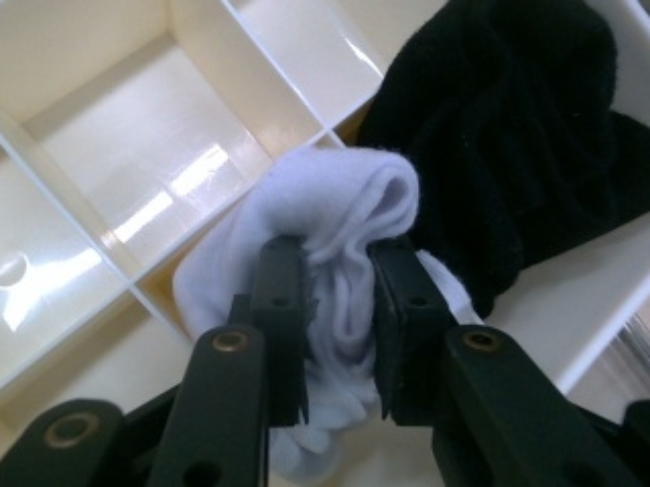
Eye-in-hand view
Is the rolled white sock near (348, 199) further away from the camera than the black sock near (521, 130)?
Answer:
no
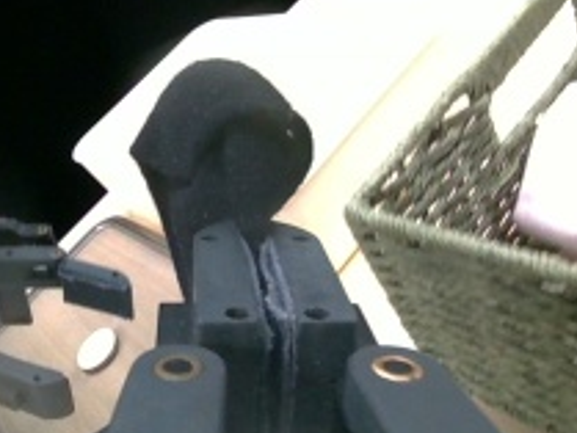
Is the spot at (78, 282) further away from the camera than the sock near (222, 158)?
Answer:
yes
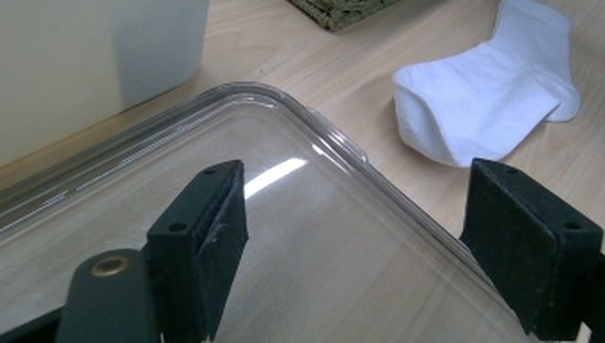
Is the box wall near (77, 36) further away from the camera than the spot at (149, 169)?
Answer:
no
